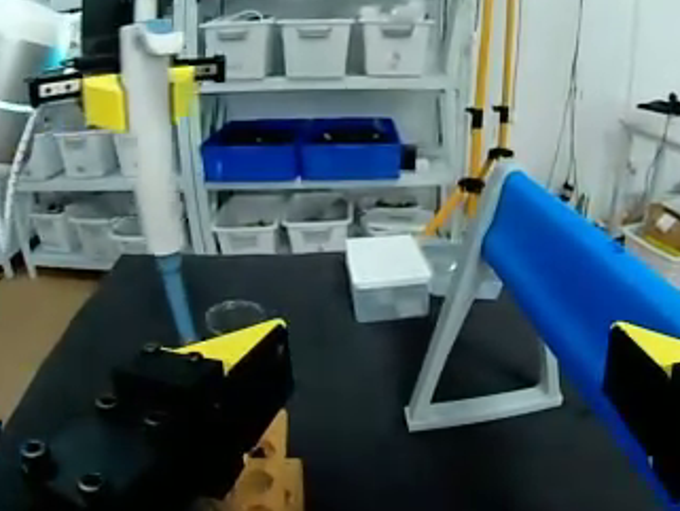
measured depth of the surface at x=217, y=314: 19 inches.
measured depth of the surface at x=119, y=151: 74 inches.
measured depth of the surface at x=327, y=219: 87 inches.
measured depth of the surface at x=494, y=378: 19 inches.
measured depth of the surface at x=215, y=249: 80 inches.
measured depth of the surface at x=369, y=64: 65 inches.
